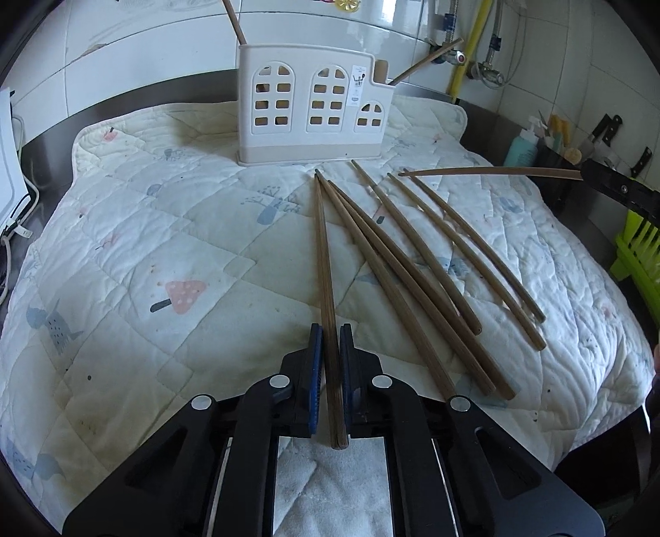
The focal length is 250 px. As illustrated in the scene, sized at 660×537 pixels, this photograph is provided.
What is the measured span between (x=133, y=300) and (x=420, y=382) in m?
0.175

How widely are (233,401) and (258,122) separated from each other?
26.5 cm

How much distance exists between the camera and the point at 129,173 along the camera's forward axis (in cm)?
24.1

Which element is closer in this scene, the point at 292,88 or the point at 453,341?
the point at 453,341

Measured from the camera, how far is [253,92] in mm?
208

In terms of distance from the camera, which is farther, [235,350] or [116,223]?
[116,223]

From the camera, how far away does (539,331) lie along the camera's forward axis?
0.145m

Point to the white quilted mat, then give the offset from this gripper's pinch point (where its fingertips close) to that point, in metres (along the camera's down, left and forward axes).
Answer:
[165, 248], offset (-0.048, 0.122, 0.027)

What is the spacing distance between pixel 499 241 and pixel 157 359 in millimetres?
296

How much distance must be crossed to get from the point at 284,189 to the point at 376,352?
170mm

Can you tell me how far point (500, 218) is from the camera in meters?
0.257

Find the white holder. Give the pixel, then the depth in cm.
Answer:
(314, 108), 24.2 cm

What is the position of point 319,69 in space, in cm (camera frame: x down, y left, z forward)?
(-20.7, 1.4, 20.8)

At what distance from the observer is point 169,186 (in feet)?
0.720

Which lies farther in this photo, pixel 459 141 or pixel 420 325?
pixel 459 141

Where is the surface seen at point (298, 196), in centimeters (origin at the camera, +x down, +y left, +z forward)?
(-6.4, 3.1, 22.3)

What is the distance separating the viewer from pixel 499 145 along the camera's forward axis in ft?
1.697

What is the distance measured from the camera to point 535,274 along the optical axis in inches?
7.52

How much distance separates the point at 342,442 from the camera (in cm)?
8.7
